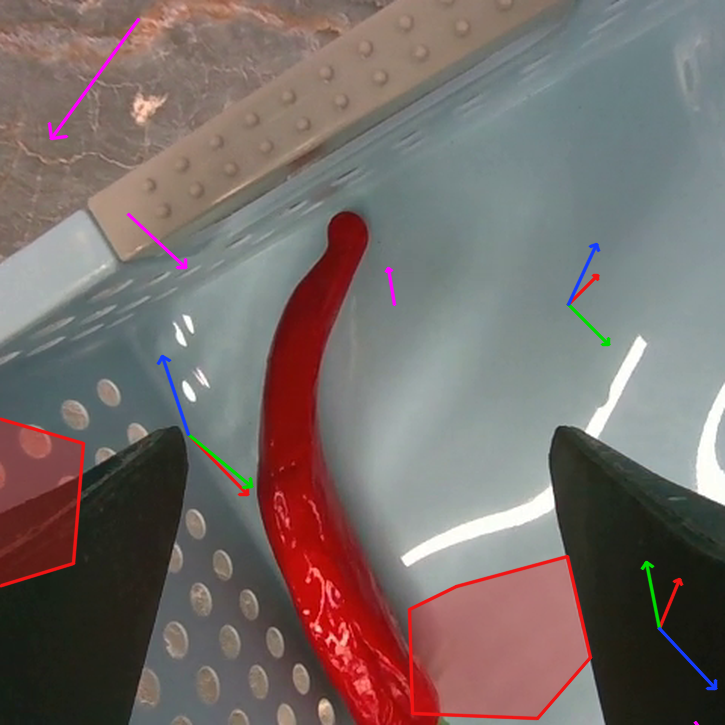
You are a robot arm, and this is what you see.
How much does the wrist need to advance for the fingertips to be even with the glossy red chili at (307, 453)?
12 millimeters
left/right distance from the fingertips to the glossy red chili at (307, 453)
16 millimeters left
